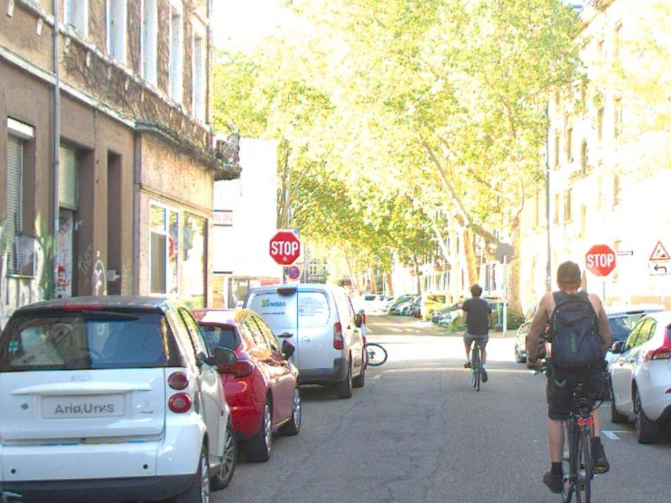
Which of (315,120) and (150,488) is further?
(315,120)

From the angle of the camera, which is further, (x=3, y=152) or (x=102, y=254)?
(x=102, y=254)

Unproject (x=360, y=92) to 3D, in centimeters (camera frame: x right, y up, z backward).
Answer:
(115, 677, -5889)

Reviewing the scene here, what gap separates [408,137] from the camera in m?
58.0

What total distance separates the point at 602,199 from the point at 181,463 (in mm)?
56533

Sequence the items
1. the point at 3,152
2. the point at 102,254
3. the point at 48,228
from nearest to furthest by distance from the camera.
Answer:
the point at 3,152, the point at 48,228, the point at 102,254

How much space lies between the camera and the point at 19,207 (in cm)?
1939

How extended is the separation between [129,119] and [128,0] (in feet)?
6.99

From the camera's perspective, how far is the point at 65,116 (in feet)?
68.1

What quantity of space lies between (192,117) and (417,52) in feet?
105

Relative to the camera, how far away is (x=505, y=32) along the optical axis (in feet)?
209

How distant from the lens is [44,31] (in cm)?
1990

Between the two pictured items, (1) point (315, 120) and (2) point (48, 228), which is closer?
(2) point (48, 228)

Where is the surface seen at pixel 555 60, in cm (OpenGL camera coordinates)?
(918, 759, -5405)

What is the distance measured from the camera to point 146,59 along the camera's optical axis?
88.4 ft

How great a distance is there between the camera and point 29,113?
1912cm

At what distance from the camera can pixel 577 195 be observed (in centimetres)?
6817

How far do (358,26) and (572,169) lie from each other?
17.4 m

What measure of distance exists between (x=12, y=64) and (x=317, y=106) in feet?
142

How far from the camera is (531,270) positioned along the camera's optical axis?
2668 inches

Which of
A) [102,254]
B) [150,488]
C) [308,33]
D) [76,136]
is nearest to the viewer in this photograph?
[150,488]

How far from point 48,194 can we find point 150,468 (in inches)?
463

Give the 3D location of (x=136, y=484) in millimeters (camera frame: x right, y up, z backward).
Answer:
(-1311, -1474, -8808)
